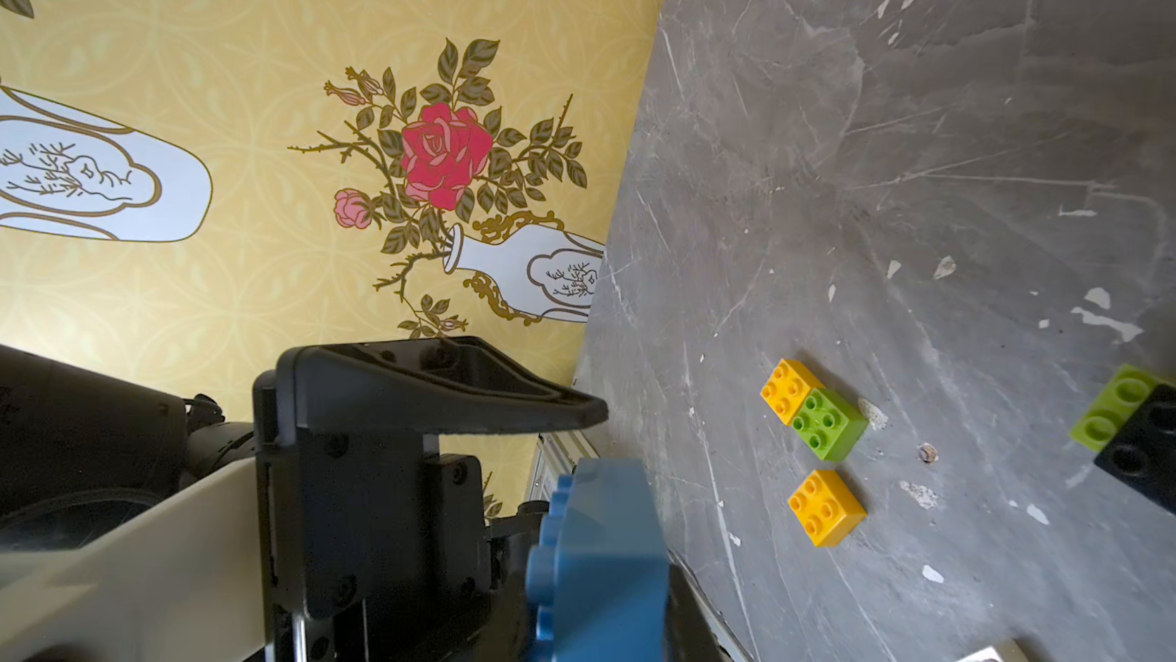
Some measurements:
Question: The spot occupied by the yellow brick at x=823, y=503 is where the green brick at x=827, y=421 needs to end up; what move in the camera's left/right, up/down and forward/back directions gets it there? (Unit: centimetres)
Answer: Left 0.7 cm, then down 4.5 cm, then back 0.7 cm.

Question: Does the yellow brick at x=823, y=503 have a width above 2 cm?
Answer: Yes.

